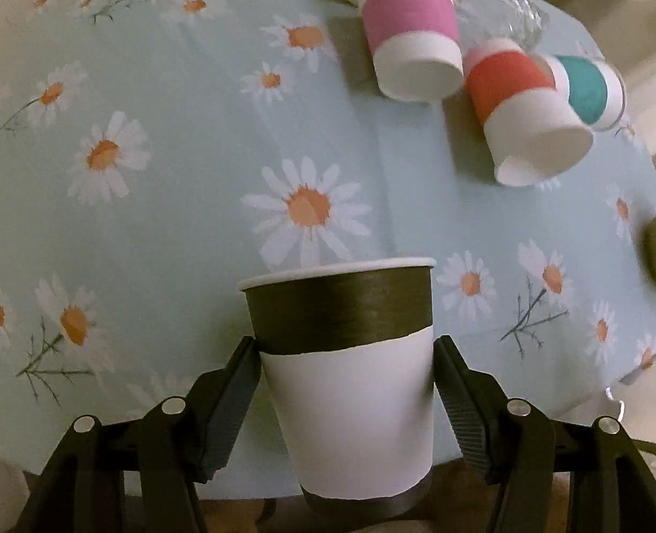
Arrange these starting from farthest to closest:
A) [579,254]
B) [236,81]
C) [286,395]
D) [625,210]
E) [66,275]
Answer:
[625,210] → [579,254] → [236,81] → [66,275] → [286,395]

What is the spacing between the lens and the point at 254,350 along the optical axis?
11.0cm

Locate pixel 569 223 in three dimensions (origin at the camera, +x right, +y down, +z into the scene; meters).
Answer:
(0.186, -0.033, 0.206)

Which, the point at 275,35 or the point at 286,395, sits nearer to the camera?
the point at 286,395

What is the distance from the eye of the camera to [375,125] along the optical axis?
191mm

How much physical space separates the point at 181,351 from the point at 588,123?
1.124 ft

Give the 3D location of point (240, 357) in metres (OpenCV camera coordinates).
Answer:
(-0.028, 0.029, 0.101)

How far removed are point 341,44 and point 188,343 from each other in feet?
0.715

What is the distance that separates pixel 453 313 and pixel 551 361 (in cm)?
9.0

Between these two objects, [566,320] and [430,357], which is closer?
[430,357]

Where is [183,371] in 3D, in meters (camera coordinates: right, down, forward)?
(-0.073, 0.052, 0.150)

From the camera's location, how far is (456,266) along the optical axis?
7.17 inches

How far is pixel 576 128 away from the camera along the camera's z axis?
0.447 feet

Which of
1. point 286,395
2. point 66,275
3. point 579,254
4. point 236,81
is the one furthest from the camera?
point 579,254

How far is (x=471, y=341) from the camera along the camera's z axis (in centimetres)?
17.6

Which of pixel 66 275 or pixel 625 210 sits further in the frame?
pixel 625 210

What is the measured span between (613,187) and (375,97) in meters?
0.255

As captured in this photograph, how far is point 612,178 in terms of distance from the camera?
9.07 inches

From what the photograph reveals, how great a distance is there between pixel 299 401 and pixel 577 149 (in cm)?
21.3

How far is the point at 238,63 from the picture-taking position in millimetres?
184

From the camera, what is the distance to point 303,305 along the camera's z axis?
0.091 metres

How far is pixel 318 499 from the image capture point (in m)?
0.097

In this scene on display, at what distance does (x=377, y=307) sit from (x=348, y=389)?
0.025 m
